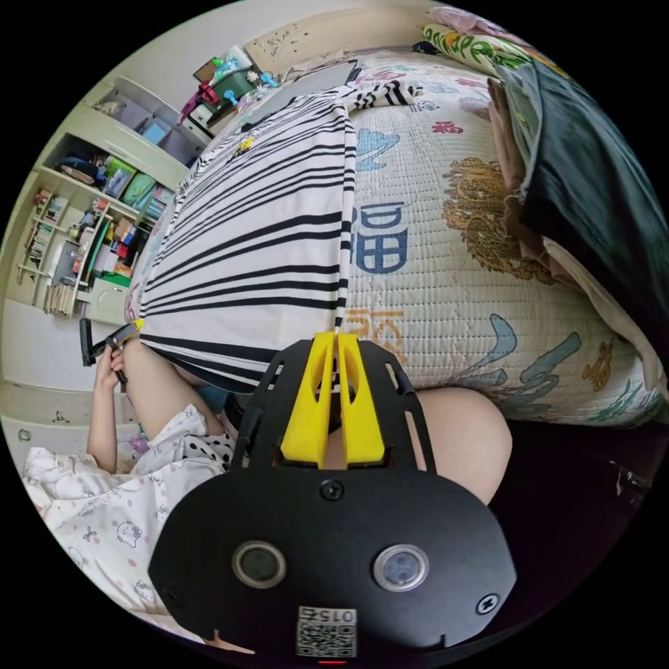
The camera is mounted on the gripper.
Question: Estimate the true distance between the spot at x=417, y=317 and the spot at x=249, y=182. [cm]
Answer: 36.3 cm

Question: Looking at this photo, what's the depth of the spot at x=249, y=182 in cm?
Answer: 27.3 cm

Question: Judging from the image, how far is the spot at x=490, y=272 from the spot at x=260, y=268 in cm?
Answer: 24.8 cm

Question: Where along the depth axis is the spot at x=264, y=267, counting from the camera in cm?
Answer: 21.6 cm

Question: farther from camera: the spot at x=490, y=272 than the spot at x=260, y=268? (Y/N)
Answer: N

Question: The spot at x=417, y=317 vs the spot at x=166, y=338, which is nearer the lens?
Answer: The spot at x=417, y=317

Question: Depth to the spot at x=184, y=453, please. [cm]
Answer: 28.3 cm

